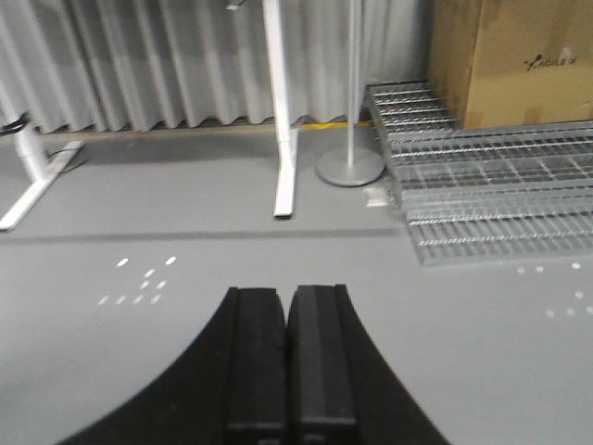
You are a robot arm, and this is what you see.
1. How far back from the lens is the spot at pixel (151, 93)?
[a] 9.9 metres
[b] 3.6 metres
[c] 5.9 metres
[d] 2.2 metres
d
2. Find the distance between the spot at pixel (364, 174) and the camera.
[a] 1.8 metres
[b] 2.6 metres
a
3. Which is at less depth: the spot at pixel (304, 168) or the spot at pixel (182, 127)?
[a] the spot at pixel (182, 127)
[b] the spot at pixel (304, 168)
b
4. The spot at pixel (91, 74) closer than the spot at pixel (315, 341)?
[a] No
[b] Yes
a
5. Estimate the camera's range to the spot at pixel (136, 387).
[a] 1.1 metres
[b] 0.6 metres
a
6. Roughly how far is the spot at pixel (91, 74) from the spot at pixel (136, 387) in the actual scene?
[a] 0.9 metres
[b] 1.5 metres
b
